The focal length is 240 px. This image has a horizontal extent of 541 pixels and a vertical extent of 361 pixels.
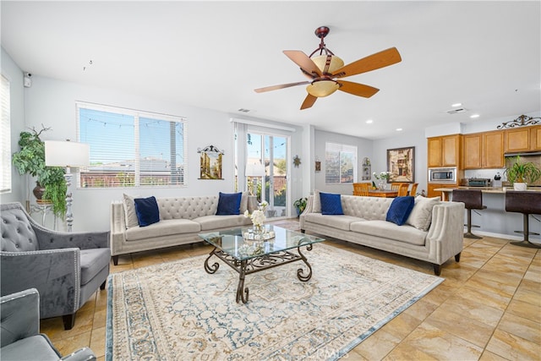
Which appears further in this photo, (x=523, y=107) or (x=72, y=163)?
(x=523, y=107)

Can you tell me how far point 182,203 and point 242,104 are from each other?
2.34 meters

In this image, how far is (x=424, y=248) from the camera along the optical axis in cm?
292

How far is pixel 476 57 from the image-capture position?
3041mm

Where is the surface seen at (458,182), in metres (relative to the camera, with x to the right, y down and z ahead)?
(5.22, 0.05, 6.58)

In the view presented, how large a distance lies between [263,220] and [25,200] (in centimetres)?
357

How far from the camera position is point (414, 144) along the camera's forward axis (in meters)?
7.99

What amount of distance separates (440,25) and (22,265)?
166 inches

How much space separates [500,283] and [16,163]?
235 inches

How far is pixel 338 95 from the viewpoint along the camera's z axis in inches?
175

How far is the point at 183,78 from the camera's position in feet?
12.1

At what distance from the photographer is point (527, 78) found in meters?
3.65

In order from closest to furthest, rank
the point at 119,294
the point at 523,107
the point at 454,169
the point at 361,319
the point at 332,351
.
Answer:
the point at 332,351 → the point at 361,319 → the point at 119,294 → the point at 523,107 → the point at 454,169

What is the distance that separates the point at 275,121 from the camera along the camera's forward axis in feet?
21.0

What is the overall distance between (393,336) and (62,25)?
413cm

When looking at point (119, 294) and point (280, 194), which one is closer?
point (119, 294)

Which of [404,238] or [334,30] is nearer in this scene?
[334,30]

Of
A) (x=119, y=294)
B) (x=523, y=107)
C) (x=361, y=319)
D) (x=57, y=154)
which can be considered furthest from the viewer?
(x=523, y=107)

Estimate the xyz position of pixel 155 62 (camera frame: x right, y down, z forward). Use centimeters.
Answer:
(-154, -158, 317)

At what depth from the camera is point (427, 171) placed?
7.51 m

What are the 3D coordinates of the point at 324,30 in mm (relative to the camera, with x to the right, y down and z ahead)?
(554, -1544, 2445)

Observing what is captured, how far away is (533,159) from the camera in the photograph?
5656 millimetres

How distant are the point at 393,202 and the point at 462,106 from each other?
129 inches
